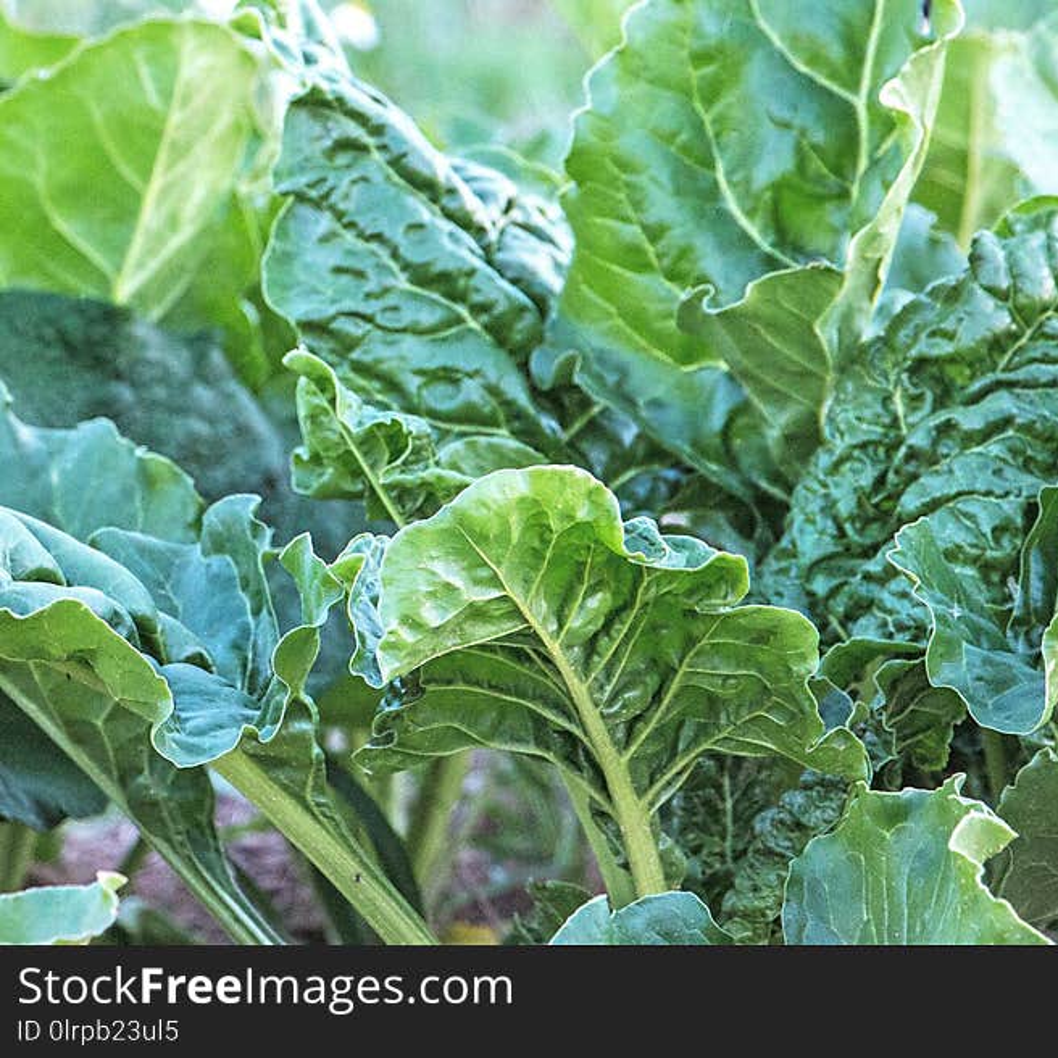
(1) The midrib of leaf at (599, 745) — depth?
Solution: 902 mm
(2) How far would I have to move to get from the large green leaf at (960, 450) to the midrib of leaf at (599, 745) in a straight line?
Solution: 176 mm
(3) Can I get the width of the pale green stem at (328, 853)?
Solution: 13 mm
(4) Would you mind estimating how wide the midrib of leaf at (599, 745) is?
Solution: 8 mm
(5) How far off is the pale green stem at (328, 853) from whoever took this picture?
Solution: 940 mm
